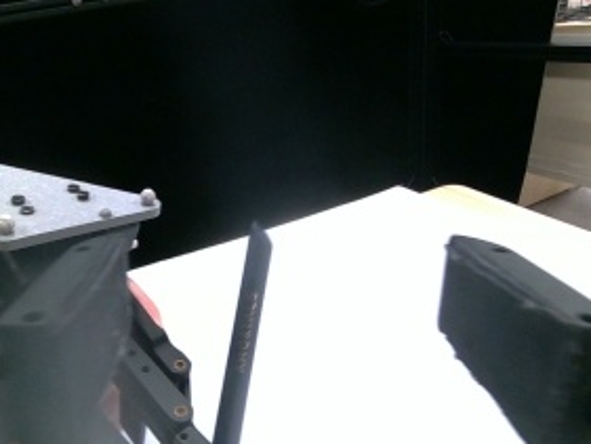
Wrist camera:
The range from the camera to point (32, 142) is 1093 mm.
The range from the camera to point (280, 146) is 1403 mm.
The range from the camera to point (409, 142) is 1599 mm.
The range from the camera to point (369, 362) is 381 mm.
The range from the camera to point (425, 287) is 467 mm.
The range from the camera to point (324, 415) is 334 mm.
